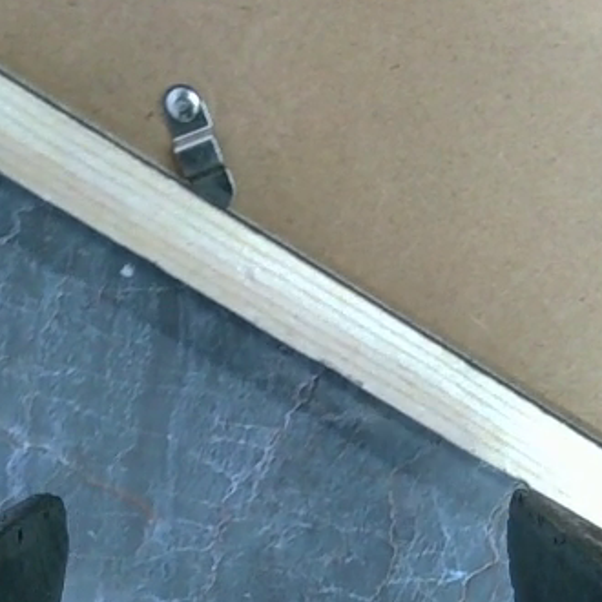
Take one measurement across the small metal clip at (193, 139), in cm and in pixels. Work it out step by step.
Real size ≈ 2.2 cm
Endpoints: (174, 85), (216, 204)
Size in the image = √((216 − 174)² + (204 − 85)²) = 126 px
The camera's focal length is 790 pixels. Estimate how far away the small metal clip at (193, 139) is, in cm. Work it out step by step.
Depth = focal length × real size / size in the image = 790 × 2.2 / 126 = 13.8 cm
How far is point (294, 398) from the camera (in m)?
0.172
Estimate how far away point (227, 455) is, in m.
0.175
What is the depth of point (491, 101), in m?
0.143
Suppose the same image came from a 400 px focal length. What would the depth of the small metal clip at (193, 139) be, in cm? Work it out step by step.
Depth = focal length × real size / size in the image = 400 × 2.2 / 126 = 7.0 cm
